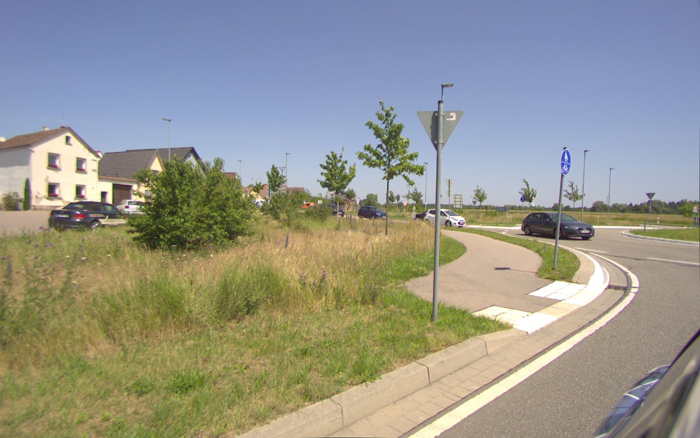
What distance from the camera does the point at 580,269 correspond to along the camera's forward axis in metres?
8.21

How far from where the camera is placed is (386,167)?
645 inches

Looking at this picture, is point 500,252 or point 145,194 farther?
point 500,252

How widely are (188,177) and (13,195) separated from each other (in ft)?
119

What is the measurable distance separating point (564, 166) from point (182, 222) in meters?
9.31

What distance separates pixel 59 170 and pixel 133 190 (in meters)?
34.6

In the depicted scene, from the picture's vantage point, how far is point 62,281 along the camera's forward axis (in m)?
3.91

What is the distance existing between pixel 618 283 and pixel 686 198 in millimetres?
91232

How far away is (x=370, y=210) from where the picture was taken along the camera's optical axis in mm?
42158

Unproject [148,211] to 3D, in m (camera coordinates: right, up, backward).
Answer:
(-5.32, 0.09, -9.80)

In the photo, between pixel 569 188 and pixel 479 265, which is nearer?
pixel 479 265

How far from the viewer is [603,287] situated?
23.6 ft

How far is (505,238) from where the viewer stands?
60.0 ft

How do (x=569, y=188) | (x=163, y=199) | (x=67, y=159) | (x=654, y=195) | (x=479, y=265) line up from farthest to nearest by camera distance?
(x=569, y=188)
(x=654, y=195)
(x=67, y=159)
(x=479, y=265)
(x=163, y=199)

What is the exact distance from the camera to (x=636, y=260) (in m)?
10.9

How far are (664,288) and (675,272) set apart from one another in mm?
2465

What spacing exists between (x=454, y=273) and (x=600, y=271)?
3.21 meters

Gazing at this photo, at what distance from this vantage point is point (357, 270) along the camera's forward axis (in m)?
7.90

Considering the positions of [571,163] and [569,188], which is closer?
[571,163]

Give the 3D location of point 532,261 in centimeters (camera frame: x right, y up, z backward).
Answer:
(548, -133, -1063)

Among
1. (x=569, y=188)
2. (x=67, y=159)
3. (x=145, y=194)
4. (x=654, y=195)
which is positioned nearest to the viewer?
(x=145, y=194)

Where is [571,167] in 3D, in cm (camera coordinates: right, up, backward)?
(556, 112, -888)

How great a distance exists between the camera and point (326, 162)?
99.3 ft
